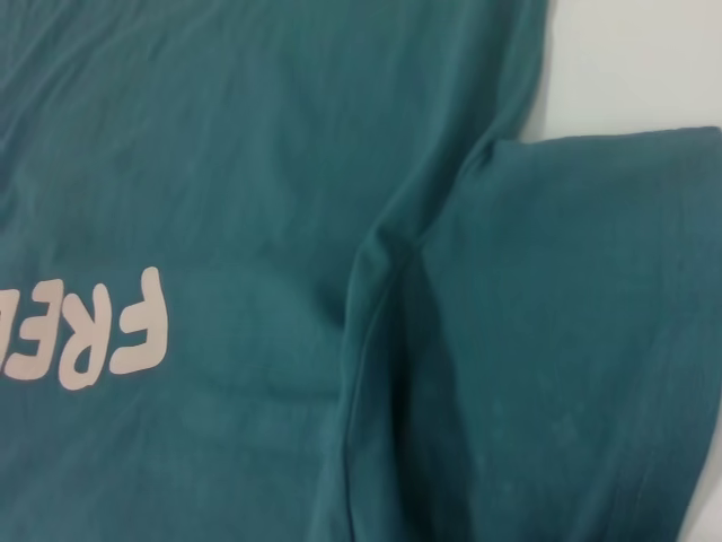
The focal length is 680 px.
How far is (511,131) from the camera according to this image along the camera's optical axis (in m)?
0.253

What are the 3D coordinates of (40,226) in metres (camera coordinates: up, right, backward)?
(0.027, -0.185, -0.391)

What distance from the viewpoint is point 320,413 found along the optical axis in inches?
9.81

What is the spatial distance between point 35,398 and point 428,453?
215 millimetres

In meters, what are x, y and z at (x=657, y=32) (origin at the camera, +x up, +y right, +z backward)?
(0.085, 0.102, -0.243)

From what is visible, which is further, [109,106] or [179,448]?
[109,106]

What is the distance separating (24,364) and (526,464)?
26.6 cm

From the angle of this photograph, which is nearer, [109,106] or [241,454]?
[241,454]

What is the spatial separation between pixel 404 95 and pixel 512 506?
0.169m

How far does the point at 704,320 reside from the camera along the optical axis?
19.9cm

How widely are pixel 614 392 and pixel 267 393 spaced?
12.8 cm

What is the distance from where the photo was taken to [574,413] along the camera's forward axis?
207 mm

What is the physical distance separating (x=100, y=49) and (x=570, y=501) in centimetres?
38.3

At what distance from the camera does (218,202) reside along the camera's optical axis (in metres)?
0.323

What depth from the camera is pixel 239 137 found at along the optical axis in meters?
0.334

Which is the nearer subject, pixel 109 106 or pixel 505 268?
pixel 505 268

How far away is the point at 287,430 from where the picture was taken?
255mm

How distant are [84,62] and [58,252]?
0.137 meters

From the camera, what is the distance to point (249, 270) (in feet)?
0.968

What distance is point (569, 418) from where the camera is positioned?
0.208m

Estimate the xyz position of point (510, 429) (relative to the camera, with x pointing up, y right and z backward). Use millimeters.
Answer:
(-49, 45, -215)

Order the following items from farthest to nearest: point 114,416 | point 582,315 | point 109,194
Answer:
point 109,194, point 114,416, point 582,315

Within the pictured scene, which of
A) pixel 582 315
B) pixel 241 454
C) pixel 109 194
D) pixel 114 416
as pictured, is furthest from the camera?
pixel 109 194
